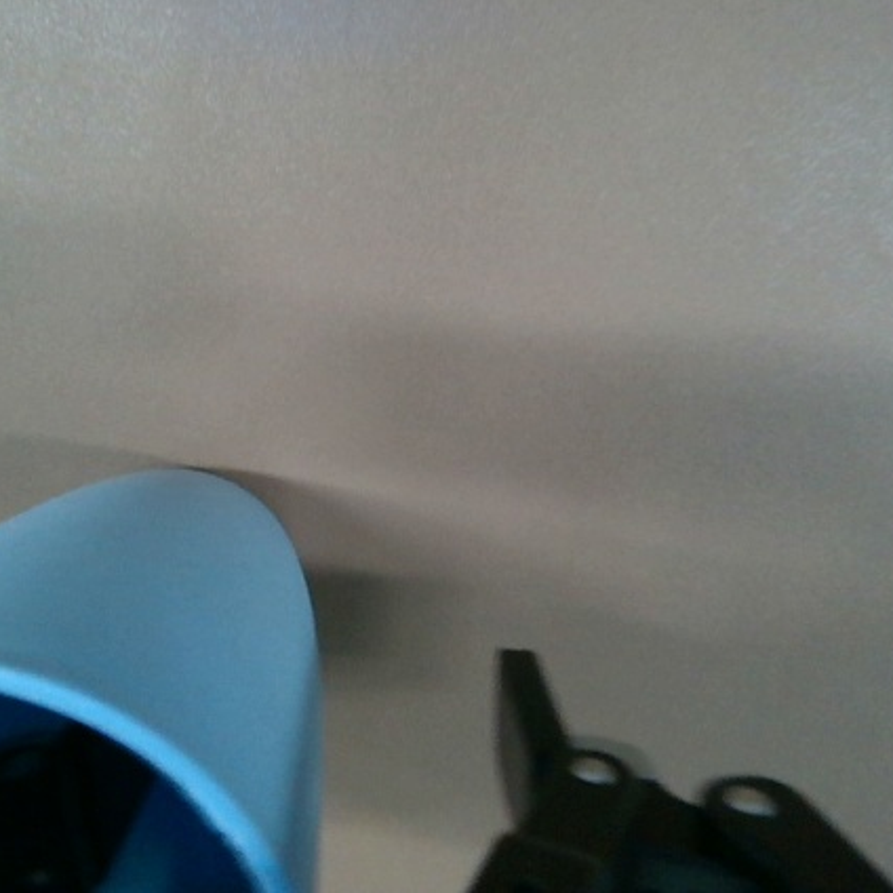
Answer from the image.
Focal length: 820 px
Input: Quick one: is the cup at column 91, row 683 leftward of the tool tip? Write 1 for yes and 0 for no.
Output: 1
